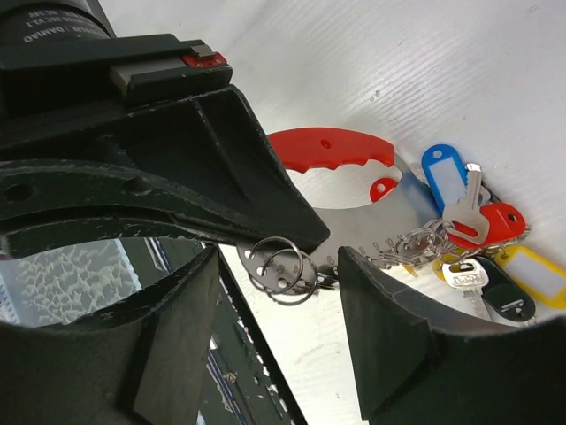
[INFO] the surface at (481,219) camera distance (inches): 7.7
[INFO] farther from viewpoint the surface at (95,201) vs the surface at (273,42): surface at (273,42)
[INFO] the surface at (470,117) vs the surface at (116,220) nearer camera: surface at (116,220)
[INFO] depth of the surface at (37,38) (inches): 4.8
